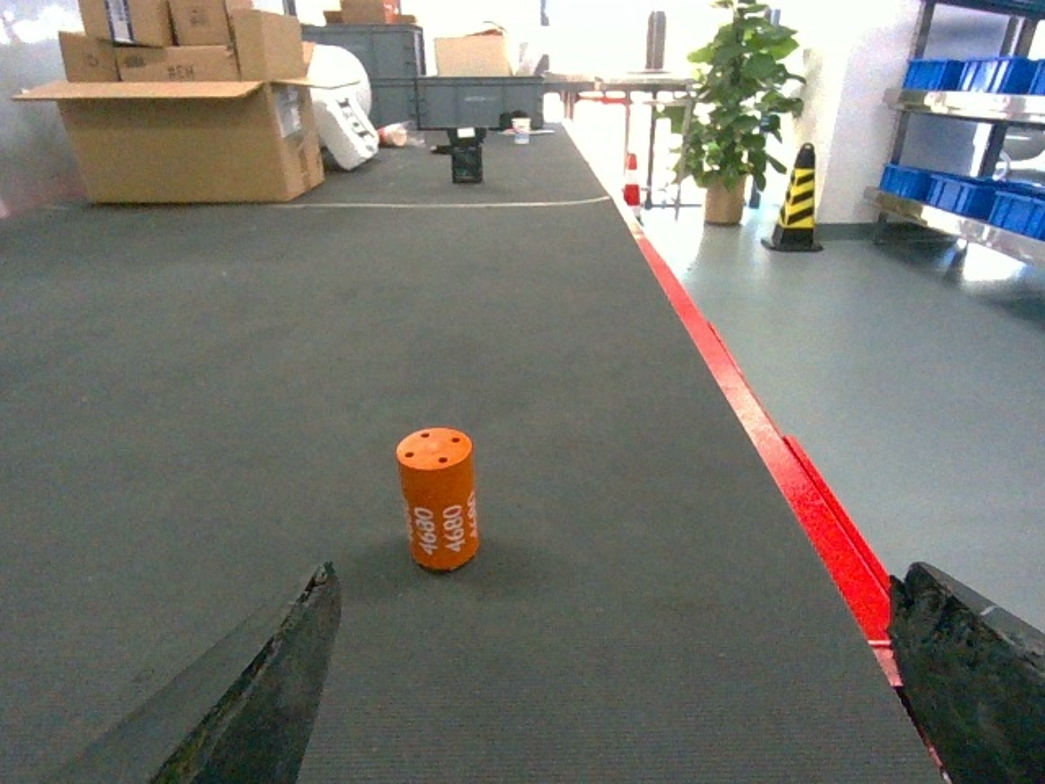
<question>Where is the red strip located with respect to the camera? Answer as x, y, z in meters, with axes x right, y down, z forward.</question>
<answer>0.197, 0.104, 0.389</answer>
